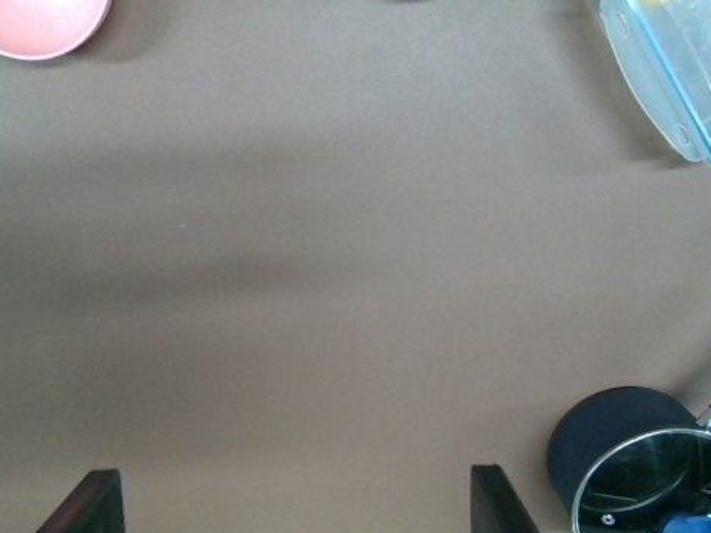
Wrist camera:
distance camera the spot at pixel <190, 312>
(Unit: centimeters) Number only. 56.8
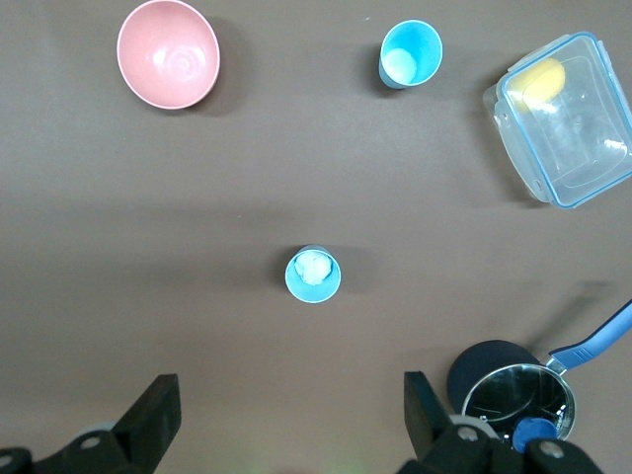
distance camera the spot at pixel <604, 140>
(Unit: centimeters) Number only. 51.7
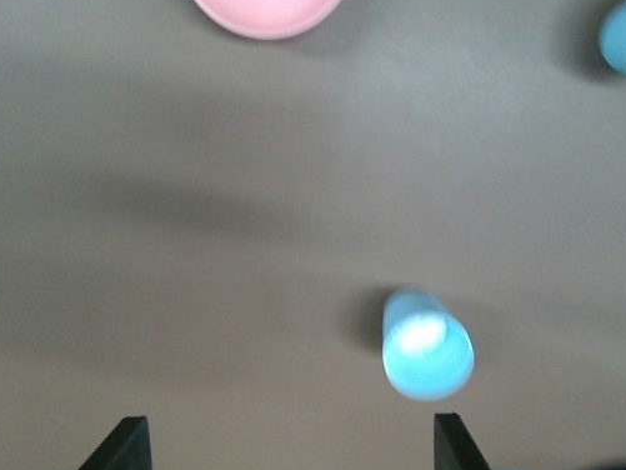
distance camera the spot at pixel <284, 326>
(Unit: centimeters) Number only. 49.0
